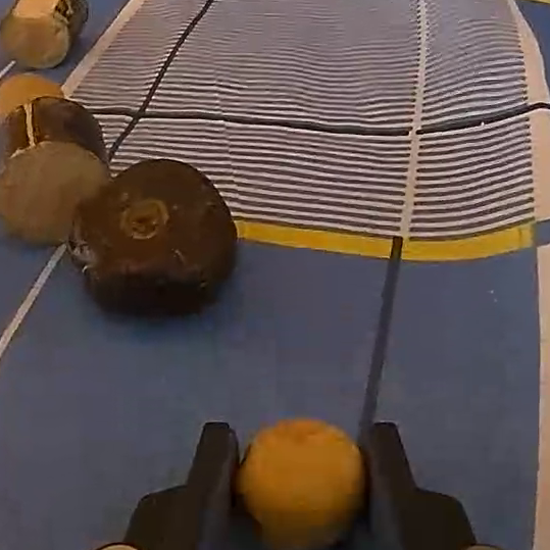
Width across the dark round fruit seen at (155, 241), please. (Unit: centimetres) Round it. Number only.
4
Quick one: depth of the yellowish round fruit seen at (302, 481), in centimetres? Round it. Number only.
10
